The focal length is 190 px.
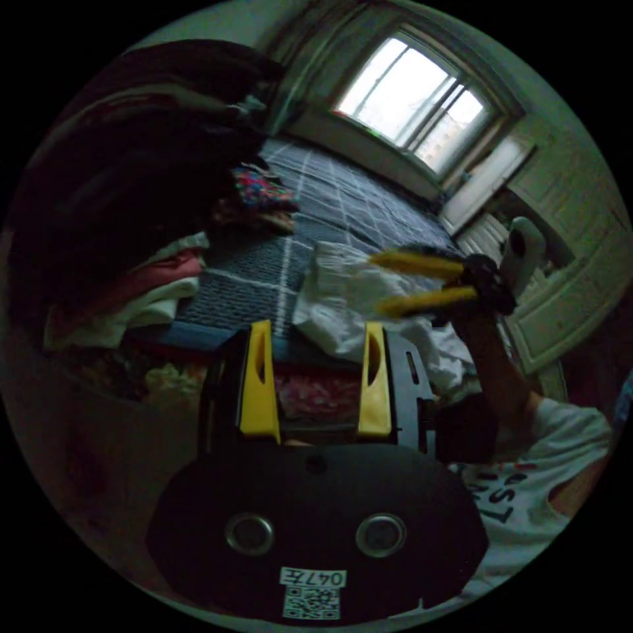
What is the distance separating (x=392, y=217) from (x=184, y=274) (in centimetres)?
132.4

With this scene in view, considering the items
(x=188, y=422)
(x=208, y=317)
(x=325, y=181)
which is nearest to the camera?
(x=188, y=422)

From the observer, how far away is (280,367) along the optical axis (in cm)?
28.6

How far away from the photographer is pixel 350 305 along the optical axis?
37.6 centimetres

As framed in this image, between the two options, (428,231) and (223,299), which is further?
(428,231)

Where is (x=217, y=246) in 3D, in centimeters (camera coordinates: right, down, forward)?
(-21.6, -16.1, 34.2)

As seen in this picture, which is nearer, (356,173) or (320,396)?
(320,396)

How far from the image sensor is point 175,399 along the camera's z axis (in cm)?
20.5

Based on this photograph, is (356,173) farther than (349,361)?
Yes

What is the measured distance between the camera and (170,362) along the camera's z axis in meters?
0.215

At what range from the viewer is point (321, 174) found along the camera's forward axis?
964 millimetres

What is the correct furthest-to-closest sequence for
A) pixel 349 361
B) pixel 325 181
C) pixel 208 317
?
pixel 325 181
pixel 349 361
pixel 208 317

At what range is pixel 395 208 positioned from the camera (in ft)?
4.345

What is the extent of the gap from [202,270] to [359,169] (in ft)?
7.173

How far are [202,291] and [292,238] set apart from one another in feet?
0.958

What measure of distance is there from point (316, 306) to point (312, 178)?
0.912 m

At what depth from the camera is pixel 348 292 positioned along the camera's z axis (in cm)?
38.2

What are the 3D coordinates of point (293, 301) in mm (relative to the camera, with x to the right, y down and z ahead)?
(-49, -41, 360)

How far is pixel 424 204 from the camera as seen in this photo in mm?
2033

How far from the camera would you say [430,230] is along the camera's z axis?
5.075 ft

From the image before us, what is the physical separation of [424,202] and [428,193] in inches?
5.77

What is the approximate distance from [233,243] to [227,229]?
0.051 metres

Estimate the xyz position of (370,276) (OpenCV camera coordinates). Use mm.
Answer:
(111, -97, 383)
